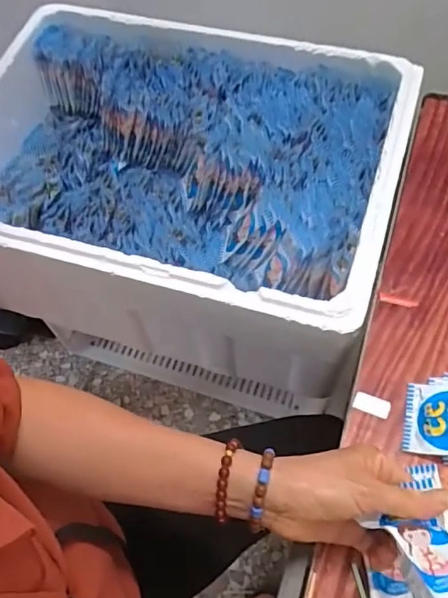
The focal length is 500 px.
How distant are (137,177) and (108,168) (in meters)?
0.048

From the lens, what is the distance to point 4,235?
57.8 cm

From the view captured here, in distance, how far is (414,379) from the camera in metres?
0.483

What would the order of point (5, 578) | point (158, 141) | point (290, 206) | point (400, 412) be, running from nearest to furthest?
point (5, 578) → point (400, 412) → point (290, 206) → point (158, 141)

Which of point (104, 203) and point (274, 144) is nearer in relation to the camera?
point (274, 144)

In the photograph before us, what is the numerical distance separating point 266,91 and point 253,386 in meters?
0.629

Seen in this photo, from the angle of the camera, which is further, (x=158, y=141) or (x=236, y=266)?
(x=158, y=141)

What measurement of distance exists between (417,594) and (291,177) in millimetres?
481

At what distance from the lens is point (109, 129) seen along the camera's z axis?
77.5 centimetres

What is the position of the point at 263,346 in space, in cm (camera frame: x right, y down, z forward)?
(4.6, 5.7, 59.4)

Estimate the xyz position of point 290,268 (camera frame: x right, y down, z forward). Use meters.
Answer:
(0.077, -0.034, 0.587)

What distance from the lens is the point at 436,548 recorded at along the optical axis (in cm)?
30.5

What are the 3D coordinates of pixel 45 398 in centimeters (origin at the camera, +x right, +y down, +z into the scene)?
(-13.9, 7.8, 38.5)

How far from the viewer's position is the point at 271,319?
1.724ft

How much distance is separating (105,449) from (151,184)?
49.4 centimetres

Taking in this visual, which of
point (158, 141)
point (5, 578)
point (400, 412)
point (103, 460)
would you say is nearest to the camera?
point (5, 578)

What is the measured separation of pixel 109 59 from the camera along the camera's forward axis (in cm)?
77.7

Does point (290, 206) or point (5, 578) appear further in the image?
point (290, 206)

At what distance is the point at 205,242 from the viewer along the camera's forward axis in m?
0.724

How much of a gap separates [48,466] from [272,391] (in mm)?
801

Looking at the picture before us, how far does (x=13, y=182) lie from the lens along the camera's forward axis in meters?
0.744

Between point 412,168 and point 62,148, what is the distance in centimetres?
51.9

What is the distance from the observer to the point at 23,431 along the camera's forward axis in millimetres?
366
